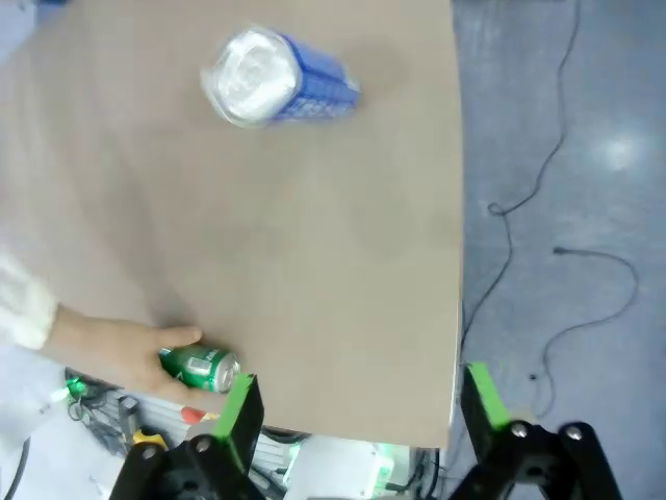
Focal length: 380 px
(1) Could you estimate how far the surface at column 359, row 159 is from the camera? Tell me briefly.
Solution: 306 millimetres from the camera.
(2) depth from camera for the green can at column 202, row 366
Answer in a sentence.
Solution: That's 394 millimetres.
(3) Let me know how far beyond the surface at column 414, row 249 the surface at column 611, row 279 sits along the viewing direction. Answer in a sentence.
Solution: The surface at column 611, row 279 is 724 millimetres farther back.
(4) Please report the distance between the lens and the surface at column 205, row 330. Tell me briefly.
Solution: Somewhere near 429 millimetres.
